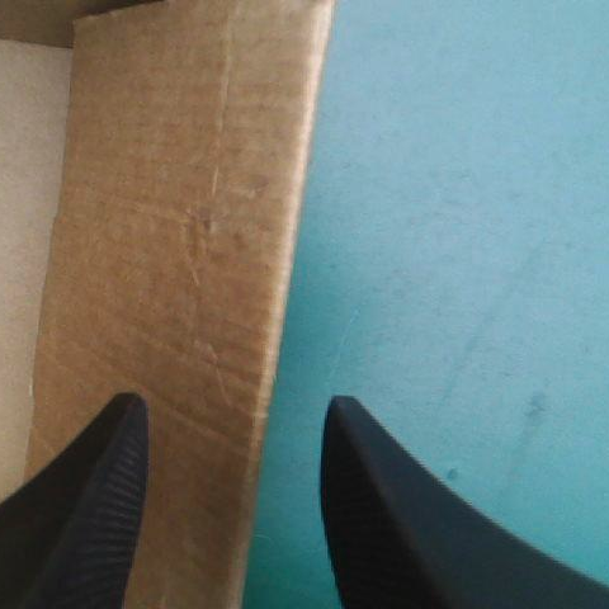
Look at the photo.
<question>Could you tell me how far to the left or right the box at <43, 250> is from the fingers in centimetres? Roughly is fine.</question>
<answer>Left: 7 cm.</answer>
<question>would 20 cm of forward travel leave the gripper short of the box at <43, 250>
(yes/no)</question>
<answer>No.</answer>
